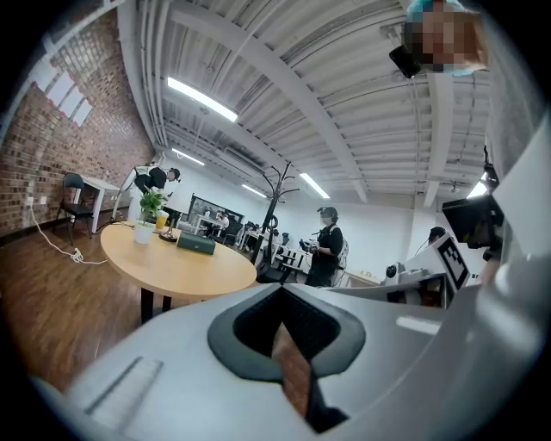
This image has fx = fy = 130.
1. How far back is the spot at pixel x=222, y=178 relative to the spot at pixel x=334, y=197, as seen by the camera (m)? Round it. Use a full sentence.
The difference in camera distance, the spot at pixel x=222, y=178 minus the spot at pixel x=334, y=197, is 1.1 meters.
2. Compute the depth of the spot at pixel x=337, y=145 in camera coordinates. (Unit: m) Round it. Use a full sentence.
Looking through the camera, the spot at pixel x=337, y=145 is about 2.0 meters away.
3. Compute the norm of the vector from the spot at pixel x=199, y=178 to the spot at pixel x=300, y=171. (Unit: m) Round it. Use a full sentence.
The spot at pixel x=199, y=178 and the spot at pixel x=300, y=171 are 4.2 meters apart.
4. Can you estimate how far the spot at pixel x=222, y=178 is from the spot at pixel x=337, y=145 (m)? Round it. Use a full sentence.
Between the spot at pixel x=337, y=145 and the spot at pixel x=222, y=178, the distance is 4.9 meters.
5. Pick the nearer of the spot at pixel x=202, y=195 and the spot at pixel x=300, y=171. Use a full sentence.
Of the spot at pixel x=202, y=195 and the spot at pixel x=300, y=171, nearest the camera position is the spot at pixel x=300, y=171.
